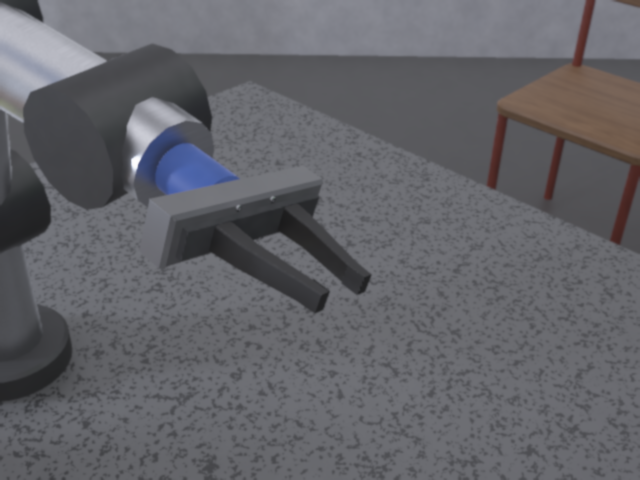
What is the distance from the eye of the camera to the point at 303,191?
598mm

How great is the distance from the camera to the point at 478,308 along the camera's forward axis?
994 mm

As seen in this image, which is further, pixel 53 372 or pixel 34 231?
pixel 53 372

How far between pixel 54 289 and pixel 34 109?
1.475ft

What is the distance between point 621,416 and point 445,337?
21.0 centimetres

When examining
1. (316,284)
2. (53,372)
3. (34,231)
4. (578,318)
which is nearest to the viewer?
(316,284)

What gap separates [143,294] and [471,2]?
111.56 inches

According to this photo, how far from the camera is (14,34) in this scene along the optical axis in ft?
2.015

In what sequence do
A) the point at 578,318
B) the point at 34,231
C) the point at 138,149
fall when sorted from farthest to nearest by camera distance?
the point at 578,318 → the point at 34,231 → the point at 138,149

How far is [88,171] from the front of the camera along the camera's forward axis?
60.0cm

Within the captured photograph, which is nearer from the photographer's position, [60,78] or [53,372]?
[60,78]

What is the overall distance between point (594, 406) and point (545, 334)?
11.8 centimetres

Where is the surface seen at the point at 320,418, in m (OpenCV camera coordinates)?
(0.001, 0.187, 0.840)

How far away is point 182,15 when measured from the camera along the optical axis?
3.472m

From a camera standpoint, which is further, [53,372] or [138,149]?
[53,372]

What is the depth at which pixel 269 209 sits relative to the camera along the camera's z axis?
1.861ft

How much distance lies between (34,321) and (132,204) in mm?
346

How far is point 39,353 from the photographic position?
86.1cm

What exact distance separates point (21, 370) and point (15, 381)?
12 mm

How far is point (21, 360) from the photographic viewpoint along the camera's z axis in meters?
0.852

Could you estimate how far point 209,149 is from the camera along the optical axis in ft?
2.054

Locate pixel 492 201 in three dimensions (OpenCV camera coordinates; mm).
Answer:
(258, -58, 1201)

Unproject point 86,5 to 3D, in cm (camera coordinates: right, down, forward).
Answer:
(-100.1, -100.5, 343.8)
